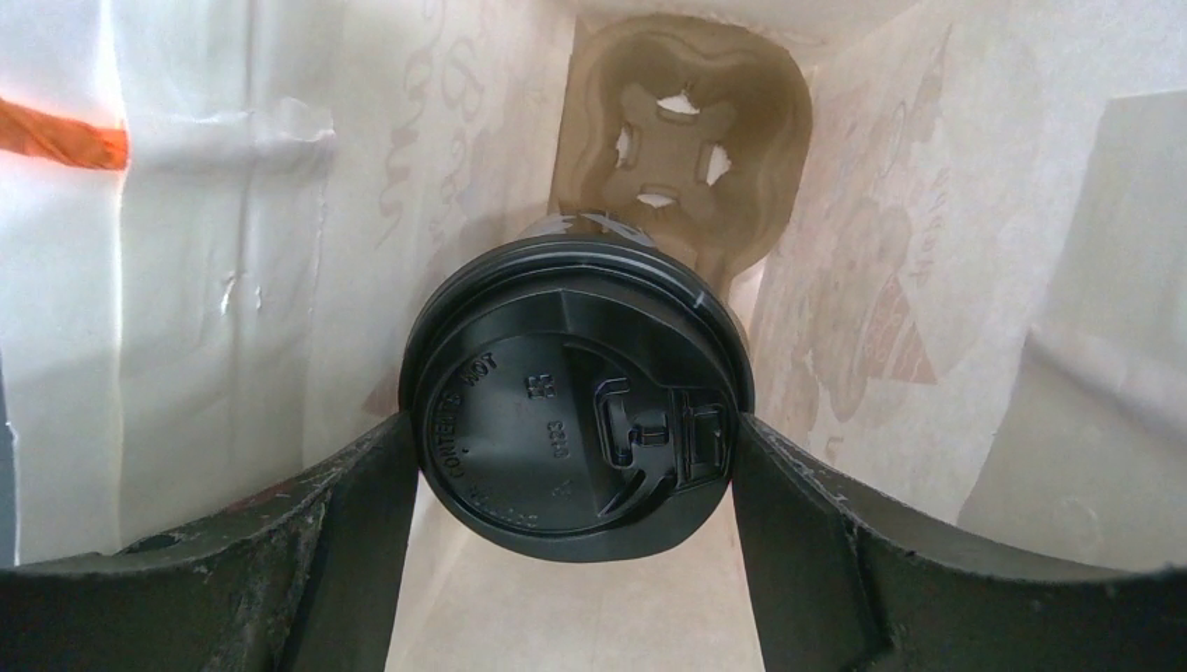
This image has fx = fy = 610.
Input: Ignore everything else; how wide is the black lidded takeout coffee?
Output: 0.082 metres.
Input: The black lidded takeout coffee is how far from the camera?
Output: 0.140 metres.
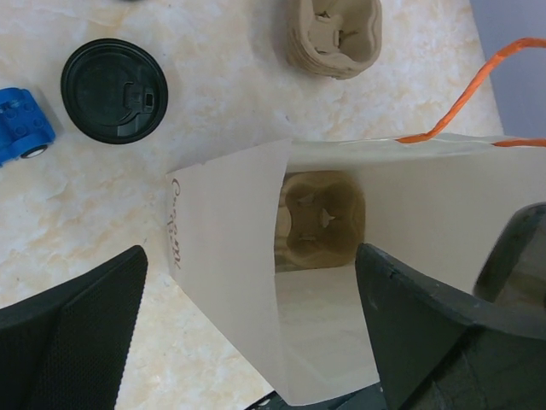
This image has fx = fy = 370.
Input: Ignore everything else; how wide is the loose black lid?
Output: 0.093 metres.
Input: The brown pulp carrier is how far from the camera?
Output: 0.444 metres.
